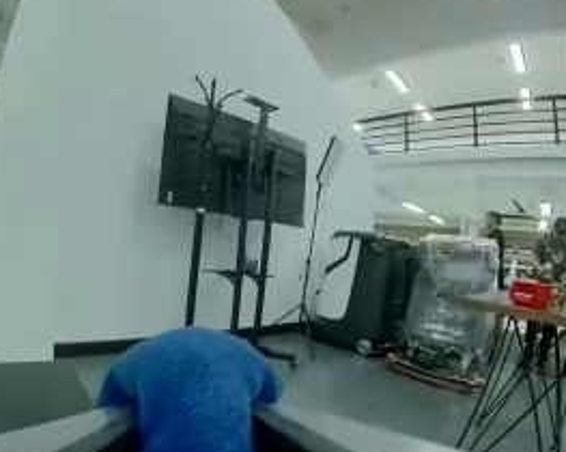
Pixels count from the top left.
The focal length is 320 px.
(1) Judging from the image, how far is the point at (487, 72) from the point at (364, 194) in metres?
Solution: Between the point at (487, 72) and the point at (364, 194), the distance is 4.86 m.
(2) I need to know which of the point at (300, 218) and the point at (405, 261) is farther from the camera.
Solution: As for the point at (300, 218) and the point at (405, 261), the farther away is the point at (405, 261).
(3) Guess how far the point at (364, 194) is from the lens. Use metres.
Solution: The depth of the point at (364, 194) is 4.03 m.
(4) distance from camera to the point at (132, 216) in metres?
Solution: Looking through the camera, the point at (132, 216) is about 1.86 m away.
(5) Judging from the image, how far is the point at (300, 218) from the point at (151, 248) in metres?
Solution: A straight line from the point at (300, 218) to the point at (151, 248) would be 1.14 m long.
